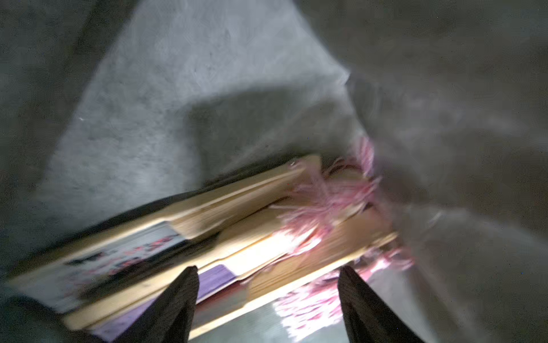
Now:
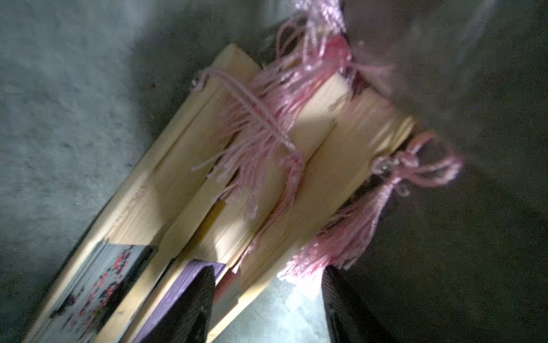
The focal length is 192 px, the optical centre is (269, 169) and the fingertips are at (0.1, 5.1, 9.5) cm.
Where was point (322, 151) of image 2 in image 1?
[339, 229]
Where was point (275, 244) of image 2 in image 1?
[285, 275]
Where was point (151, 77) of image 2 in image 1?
[269, 142]
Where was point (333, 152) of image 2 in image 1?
[346, 232]
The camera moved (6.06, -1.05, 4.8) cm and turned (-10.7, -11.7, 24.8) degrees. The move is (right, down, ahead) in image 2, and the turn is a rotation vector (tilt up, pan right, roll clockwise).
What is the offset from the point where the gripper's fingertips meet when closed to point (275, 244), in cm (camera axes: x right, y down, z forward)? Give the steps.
Same point in image 1: (285, 275)
Lens distortion: small
Without the rotation = (285, 275) rotated by (10.7, 11.7, -24.8) degrees = (357, 214)
Parallax in x = 357 - 275 = 82 px
Pixels from centre = 357 - 269 = 88 px
Depth = (focal length · move right - pixels from centre · move ahead) / parallax = (192 · 6.06 - 88 · 4.8) / 82 = (1163.52 - 422.4) / 82 = 741.12 / 82 = 9.0 cm
Right of the camera ≈ 0.3 cm
Down from the camera ≈ 3.3 cm
Offset = (right, down, depth) - fingertips = (0.3, 3.3, 9.0) - (0.1, 5.1, 9.5) = (0.2, -1.8, -0.5) cm
Between the fingers? no
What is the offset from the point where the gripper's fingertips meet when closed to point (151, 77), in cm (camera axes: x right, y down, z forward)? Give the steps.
Same point in image 1: (269, 142)
Lens distortion: small
Without the rotation = (269, 142) rotated by (10.7, 11.7, -24.8) degrees = (288, 98)
Parallax in x = 288 - 151 = 137 px
Pixels from centre = 288 - 269 = 19 px
Depth = (focal length · move right - pixels from centre · move ahead) / parallax = (192 · 6.06 - 19 · 4.8) / 137 = (1163.52 - 91.2) / 137 = 1072.32 / 137 = 7.8 cm
Right of the camera ≈ -4.8 cm
Down from the camera ≈ -3.5 cm
Offset = (right, down, depth) - fingertips = (-4.8, -3.5, 7.8) - (0.1, 5.1, 9.5) = (-4.9, -8.6, -1.7) cm
Between the fingers? no
